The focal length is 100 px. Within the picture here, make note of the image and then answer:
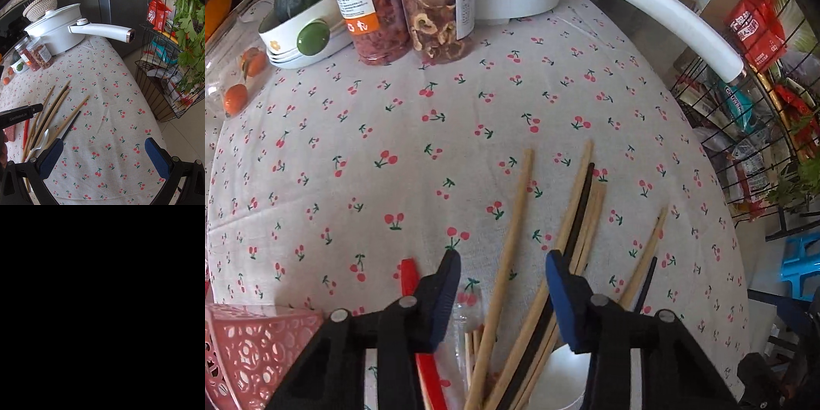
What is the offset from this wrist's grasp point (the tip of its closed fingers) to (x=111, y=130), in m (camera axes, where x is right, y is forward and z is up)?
(0.013, 0.059, -0.007)

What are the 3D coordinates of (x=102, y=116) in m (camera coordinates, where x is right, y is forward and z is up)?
(0.000, 0.202, -0.029)

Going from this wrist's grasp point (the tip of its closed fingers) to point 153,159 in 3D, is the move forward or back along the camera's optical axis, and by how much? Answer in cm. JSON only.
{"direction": "back", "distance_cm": 5.0}

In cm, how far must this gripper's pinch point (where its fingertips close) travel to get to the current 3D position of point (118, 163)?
7.4

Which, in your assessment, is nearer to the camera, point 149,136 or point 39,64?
point 149,136

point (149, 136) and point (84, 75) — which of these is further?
point (84, 75)

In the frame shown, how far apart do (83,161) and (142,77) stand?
40.2cm

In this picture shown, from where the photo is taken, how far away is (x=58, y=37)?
254 millimetres

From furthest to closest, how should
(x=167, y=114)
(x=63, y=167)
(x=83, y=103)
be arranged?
(x=167, y=114), (x=83, y=103), (x=63, y=167)

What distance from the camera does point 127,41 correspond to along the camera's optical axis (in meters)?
0.196

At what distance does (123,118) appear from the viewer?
7.56 inches

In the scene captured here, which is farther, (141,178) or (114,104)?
(114,104)

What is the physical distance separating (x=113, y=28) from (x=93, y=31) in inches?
2.35

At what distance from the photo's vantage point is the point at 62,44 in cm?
28.6

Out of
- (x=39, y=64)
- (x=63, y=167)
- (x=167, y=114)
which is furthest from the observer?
(x=167, y=114)

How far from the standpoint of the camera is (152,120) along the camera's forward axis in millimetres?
182

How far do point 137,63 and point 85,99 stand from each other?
312mm

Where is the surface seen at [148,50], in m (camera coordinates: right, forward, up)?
(0.194, 0.346, 0.230)

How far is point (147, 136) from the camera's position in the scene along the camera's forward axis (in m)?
0.167

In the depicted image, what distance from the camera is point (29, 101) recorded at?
249 mm

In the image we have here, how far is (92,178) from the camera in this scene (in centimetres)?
14.3

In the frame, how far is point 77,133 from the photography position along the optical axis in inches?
7.54

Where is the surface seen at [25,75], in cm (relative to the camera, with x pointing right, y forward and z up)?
(-33.9, 31.5, 12.9)

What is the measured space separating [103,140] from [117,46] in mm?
600

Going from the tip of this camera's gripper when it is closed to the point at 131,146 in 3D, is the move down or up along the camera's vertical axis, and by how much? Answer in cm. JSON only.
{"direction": "down", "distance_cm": 3.3}

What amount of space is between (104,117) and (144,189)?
0.575 ft

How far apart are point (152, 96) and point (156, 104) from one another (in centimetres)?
4.2
